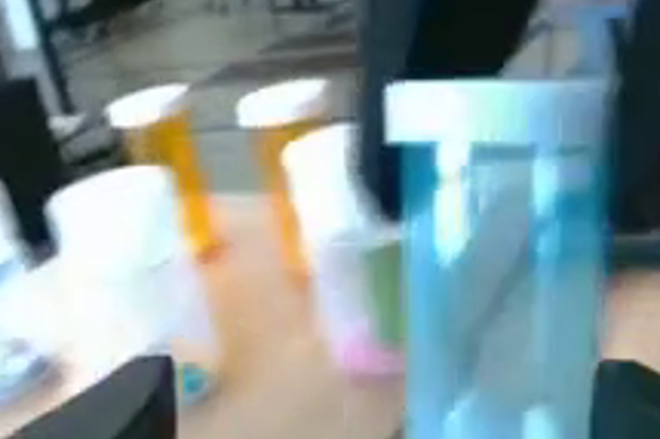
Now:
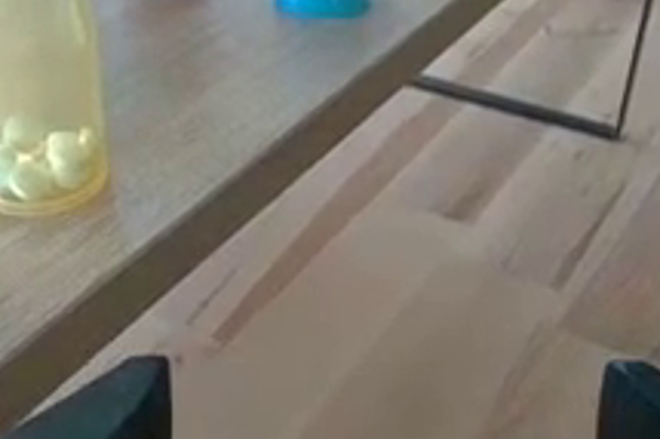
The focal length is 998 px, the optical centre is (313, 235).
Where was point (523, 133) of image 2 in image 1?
out of view
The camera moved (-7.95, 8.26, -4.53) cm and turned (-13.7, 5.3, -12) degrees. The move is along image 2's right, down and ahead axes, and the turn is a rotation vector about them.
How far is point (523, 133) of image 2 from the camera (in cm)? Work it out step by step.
Same point in image 1: out of view, so can't triangulate
Depth ≈ 48.0 cm
